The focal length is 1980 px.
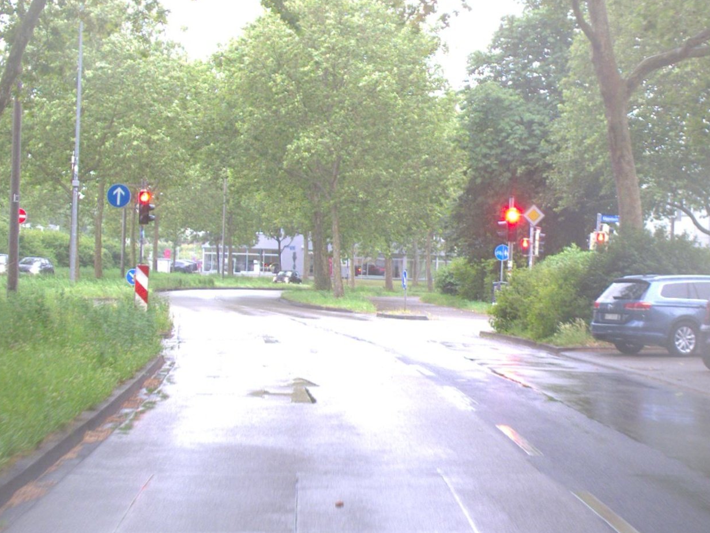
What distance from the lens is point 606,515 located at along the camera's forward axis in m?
11.5

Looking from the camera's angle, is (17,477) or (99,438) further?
(99,438)

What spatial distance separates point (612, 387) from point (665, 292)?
76.0 inches

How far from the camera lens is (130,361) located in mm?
21662

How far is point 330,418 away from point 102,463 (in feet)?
15.6

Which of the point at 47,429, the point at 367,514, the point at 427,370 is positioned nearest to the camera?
the point at 367,514

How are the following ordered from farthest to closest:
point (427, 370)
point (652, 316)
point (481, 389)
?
1. point (652, 316)
2. point (427, 370)
3. point (481, 389)

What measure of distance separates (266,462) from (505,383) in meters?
10.6

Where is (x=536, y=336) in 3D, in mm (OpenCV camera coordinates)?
(3944, 1503, 42845)

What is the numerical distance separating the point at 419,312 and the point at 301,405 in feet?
141

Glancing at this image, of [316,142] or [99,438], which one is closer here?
[99,438]

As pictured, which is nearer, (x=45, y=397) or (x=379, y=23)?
(x=45, y=397)

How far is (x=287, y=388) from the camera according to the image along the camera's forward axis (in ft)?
74.4

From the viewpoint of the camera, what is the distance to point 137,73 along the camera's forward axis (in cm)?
7979

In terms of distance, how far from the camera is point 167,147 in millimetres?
80183

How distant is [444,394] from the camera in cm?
2177

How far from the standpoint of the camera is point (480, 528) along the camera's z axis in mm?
10925

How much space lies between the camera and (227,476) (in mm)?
13462

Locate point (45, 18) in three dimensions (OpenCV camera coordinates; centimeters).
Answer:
(-667, -530, 4284)

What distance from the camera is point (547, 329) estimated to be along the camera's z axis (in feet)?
132

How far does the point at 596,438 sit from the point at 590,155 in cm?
6333

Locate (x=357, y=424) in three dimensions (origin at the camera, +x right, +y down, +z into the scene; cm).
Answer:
(2, 141, 1774)

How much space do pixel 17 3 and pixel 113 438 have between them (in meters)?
24.2
